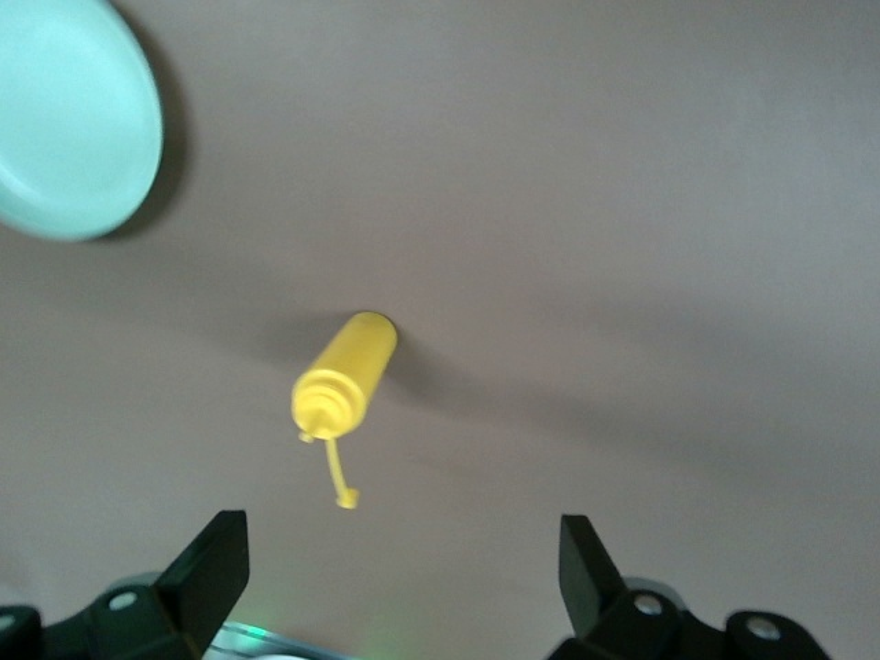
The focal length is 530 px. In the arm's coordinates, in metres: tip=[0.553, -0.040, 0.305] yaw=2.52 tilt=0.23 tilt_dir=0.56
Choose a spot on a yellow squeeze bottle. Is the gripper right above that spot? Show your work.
Yellow squeeze bottle: pixel (332, 398)
Going straight down, the gripper lands at: (457, 288)
Offset right in the image ≈ -0.076 m
Offset up in the image ≈ -0.043 m
Image right, in the arm's axes = (cos(yaw), sin(yaw)) = (cos(2.52), sin(2.52)) = (-0.813, 0.582)
Image up, in the arm's axes = (-sin(yaw), cos(yaw)) = (-0.582, -0.813)
Move = offset right × image right + offset up × image up = -0.076 × (-0.813, 0.582) + (-0.043) × (-0.582, -0.813) = (0.087, -0.009) m
Target = tip + move = (0.553, -0.040) + (0.087, -0.009) = (0.640, -0.049) m
Distance to move = √(0.087² + (-0.009)²) = 0.087 m
Lined up (within 0.02 m)? 0.087 ≥ 0.02, so no
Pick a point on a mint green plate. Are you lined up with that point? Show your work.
Mint green plate: pixel (80, 113)
Going straight down, the gripper lands at: (457, 288)
Offset right in the image ≈ -0.302 m
Offset up in the image ≈ 0.144 m
Image right, in the arm's axes = (cos(yaw), sin(yaw)) = (cos(2.52), sin(2.52)) = (-0.813, 0.582)
Image up, in the arm's axes = (-sin(yaw), cos(yaw)) = (-0.582, -0.813)
Move = offset right × image right + offset up × image up = -0.302 × (-0.813, 0.582) + 0.144 × (-0.582, -0.813) = (0.162, -0.293) m
Target = tip + move = (0.553, -0.040) + (0.162, -0.293) = (0.715, -0.333) m
Distance to move = √(0.162² + (-0.293)²) = 0.335 m
Lined up (within 0.02 m)? 0.335 ≥ 0.02, so no
